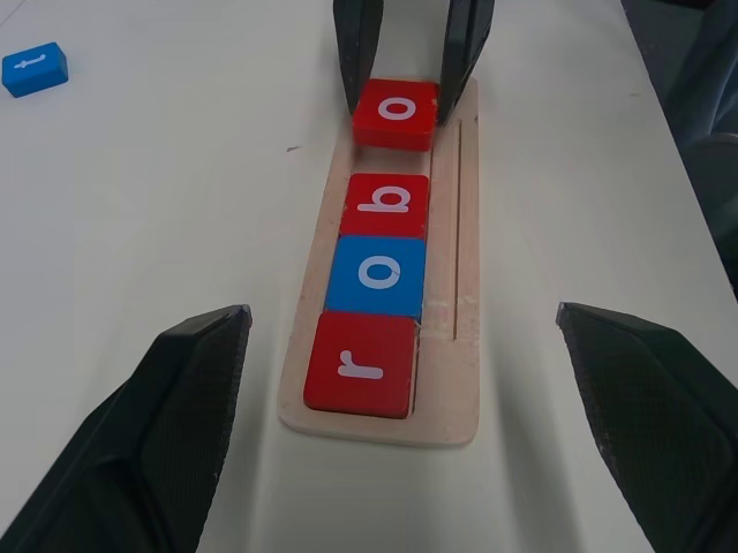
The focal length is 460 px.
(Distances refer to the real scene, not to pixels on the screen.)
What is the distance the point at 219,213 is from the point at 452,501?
0.14 metres

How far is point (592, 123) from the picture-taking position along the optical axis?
0.657ft

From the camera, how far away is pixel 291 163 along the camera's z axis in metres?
0.20

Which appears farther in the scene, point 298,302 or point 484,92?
point 484,92

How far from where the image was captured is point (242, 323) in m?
0.10

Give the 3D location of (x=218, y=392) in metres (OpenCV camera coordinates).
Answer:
(-0.028, 0.021, 0.084)

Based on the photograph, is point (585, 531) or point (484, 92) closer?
point (585, 531)

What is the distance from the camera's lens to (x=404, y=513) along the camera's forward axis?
0.404ft

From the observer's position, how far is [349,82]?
180 mm

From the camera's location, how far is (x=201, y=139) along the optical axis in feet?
0.71

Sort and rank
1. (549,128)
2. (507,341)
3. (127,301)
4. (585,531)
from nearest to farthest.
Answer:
(585,531) < (507,341) < (127,301) < (549,128)

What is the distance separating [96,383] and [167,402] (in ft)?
0.36

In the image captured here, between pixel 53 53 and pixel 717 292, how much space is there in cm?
33.8

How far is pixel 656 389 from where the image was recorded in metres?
0.07

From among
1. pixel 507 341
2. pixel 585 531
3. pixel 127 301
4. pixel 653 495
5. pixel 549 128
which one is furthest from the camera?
pixel 549 128

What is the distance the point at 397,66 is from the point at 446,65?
2.77 inches

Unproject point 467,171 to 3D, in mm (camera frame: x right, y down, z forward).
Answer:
(40, -43, 183)

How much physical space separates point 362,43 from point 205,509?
6.67 inches

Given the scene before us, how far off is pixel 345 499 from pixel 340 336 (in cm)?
4.6

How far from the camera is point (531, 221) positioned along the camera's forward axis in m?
0.17

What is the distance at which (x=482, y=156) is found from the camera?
0.637 ft

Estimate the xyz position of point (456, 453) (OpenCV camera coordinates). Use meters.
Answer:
(0.025, 0.051, 0.131)

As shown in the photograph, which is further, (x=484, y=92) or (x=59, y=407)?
(x=484, y=92)
